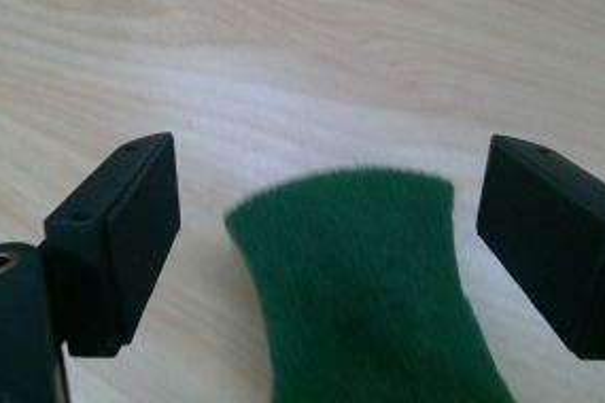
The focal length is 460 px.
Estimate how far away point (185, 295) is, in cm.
16.5
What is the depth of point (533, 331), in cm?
15.9
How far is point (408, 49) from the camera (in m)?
0.212
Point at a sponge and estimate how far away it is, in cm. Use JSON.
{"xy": [340, 236], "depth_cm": 14.2}
